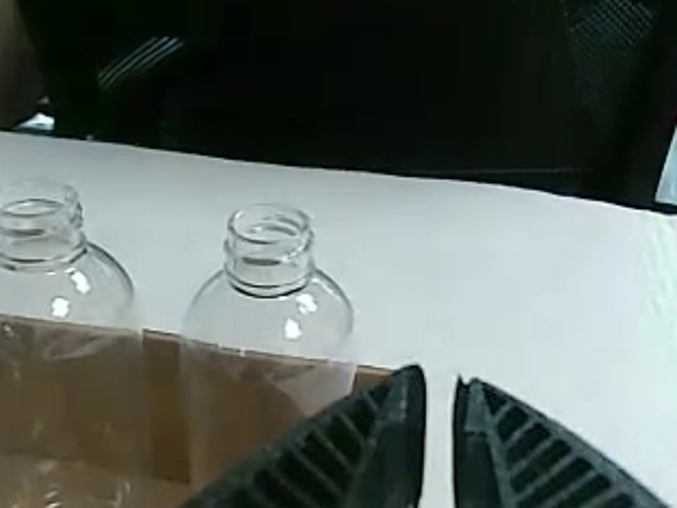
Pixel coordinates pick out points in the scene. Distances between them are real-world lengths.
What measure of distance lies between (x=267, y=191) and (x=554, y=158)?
0.279 metres

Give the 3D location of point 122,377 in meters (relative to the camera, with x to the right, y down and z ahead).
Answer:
(-0.050, 0.029, 0.240)

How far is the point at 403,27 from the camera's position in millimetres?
606

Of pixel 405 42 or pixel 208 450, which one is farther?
pixel 405 42

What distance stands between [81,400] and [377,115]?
454mm

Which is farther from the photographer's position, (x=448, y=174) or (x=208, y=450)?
(x=448, y=174)

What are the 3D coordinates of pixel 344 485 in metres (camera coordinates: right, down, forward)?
(0.001, 0.028, 0.118)

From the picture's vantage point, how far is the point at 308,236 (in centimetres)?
21.9

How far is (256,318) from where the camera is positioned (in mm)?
218

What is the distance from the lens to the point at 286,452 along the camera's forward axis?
0.122 meters

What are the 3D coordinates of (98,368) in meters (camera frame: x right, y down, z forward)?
(-0.054, 0.026, 0.232)

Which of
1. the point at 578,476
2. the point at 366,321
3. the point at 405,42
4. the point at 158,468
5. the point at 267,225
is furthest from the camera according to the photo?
the point at 405,42

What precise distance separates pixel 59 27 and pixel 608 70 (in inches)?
14.55

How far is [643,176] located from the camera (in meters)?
0.658

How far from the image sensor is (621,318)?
0.387 m

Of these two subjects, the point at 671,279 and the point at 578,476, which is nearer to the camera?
the point at 578,476

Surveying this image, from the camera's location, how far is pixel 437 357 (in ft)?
1.187

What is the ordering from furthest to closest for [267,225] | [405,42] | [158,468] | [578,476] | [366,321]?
[405,42] → [366,321] → [158,468] → [267,225] → [578,476]

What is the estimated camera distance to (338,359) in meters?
0.224

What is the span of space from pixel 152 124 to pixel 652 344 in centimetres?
44.8

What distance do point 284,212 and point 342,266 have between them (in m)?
0.190

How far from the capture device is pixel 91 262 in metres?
0.233

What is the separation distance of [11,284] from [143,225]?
0.690ft
